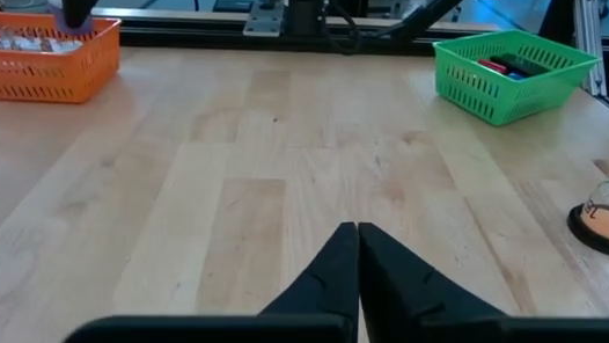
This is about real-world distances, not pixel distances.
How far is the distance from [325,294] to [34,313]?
0.211m

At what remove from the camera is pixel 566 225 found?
0.876 feet

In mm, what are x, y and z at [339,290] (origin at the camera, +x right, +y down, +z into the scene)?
(6, 21, 66)

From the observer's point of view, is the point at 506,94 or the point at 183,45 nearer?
the point at 506,94

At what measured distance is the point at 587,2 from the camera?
18.15 inches

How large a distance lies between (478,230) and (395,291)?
222 millimetres

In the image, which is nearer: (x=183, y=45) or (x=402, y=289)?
(x=402, y=289)

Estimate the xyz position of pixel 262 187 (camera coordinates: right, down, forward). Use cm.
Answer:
(-3.2, 1.2, 29.3)

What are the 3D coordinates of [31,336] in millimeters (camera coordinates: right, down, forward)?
(-138, 84, 195)

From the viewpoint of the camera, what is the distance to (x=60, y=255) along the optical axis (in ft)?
0.775

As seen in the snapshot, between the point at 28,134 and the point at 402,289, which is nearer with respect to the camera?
the point at 402,289

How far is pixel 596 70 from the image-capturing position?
0.448 meters

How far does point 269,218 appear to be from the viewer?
0.266 m

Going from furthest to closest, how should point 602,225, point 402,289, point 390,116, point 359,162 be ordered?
point 390,116
point 359,162
point 602,225
point 402,289

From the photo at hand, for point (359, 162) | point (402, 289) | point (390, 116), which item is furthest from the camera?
point (390, 116)

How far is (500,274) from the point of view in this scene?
0.231m

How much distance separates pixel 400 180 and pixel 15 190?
0.960ft

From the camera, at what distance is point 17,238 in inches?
9.71

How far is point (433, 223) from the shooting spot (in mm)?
266

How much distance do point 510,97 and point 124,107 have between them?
38.0cm

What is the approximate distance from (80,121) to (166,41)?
8.11 inches

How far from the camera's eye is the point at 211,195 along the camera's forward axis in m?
0.284

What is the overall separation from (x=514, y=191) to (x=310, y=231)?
172 mm
